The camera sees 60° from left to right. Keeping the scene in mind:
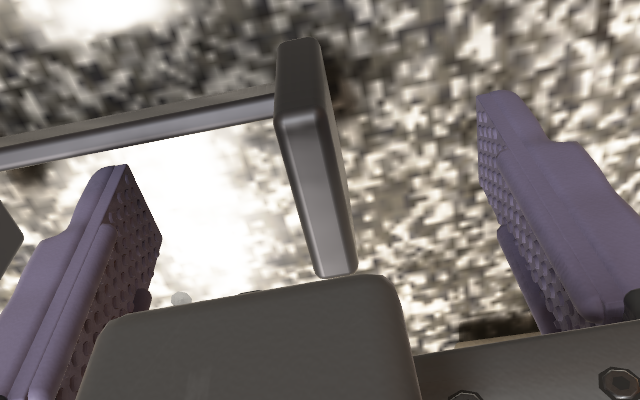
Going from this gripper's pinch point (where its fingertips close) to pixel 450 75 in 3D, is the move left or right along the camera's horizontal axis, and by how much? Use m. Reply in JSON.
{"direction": "right", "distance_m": 0.045}

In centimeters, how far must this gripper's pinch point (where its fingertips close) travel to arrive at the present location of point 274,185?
4.5

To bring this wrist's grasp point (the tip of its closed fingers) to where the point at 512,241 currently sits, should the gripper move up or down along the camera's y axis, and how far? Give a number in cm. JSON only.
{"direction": "down", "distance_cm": 1.8}

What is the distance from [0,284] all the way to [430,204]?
0.173 metres

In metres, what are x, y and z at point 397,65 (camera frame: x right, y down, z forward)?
(0.024, -0.042, 0.176)

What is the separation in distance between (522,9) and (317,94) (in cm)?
8.3

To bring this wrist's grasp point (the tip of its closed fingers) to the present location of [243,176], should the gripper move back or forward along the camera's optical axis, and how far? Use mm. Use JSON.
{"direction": "forward", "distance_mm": 40}

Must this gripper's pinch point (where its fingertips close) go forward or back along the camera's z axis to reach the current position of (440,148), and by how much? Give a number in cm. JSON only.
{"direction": "forward", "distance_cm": 3.6}

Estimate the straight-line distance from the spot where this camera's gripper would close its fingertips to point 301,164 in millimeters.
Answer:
34

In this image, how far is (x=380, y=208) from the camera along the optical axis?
8.22 inches

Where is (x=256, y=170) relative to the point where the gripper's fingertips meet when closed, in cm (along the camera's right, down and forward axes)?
(-1.9, -0.2, 3.9)

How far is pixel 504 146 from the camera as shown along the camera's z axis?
12.6cm

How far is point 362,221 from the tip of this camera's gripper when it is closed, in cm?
6.0

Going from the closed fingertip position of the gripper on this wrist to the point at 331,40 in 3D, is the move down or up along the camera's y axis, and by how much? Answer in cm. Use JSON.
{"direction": "up", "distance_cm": 4.0}

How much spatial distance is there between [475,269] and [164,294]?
0.128 metres

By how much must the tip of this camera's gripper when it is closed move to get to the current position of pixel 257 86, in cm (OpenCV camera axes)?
(-1.5, -2.6, 1.0)

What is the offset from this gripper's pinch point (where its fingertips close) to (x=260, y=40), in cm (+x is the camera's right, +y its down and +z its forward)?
(-1.5, -4.0, 1.1)

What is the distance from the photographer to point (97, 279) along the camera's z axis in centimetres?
12.0

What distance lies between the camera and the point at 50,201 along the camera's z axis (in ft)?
0.659

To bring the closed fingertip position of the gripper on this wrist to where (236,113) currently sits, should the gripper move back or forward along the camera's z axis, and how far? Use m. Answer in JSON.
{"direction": "back", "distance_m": 0.025}
